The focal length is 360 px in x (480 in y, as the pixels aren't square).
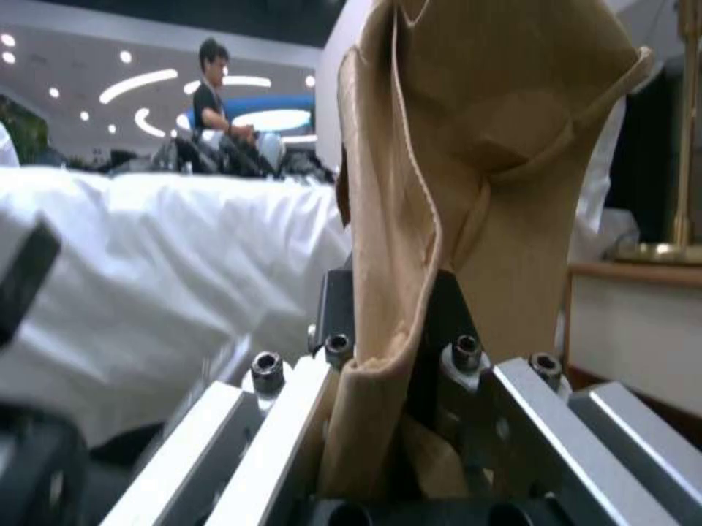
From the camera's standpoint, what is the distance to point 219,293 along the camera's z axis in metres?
0.48

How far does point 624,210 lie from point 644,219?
0.04 meters

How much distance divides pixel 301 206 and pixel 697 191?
0.72 m

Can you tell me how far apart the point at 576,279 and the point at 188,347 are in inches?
27.78

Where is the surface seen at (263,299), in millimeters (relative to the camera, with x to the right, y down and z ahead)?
(-120, 37, 491)

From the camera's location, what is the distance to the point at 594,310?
0.67 m

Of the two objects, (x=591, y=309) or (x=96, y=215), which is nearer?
(x=96, y=215)

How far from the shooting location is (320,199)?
0.58 meters

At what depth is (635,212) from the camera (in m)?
0.82

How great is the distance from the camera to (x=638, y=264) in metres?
0.64

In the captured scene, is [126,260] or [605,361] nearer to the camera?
[126,260]

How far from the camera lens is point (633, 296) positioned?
1.943ft

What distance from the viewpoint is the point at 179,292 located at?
1.558 feet

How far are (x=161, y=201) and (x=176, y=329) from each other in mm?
148

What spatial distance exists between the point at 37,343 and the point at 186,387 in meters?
0.18

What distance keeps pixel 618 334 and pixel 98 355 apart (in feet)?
2.68

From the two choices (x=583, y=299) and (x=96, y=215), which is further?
(x=583, y=299)

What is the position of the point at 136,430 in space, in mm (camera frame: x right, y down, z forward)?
(-289, 169, 477)

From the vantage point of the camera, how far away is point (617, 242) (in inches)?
29.01

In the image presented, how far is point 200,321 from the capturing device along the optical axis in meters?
0.47

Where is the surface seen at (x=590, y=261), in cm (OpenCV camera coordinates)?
(49.4, -0.4, 72.4)
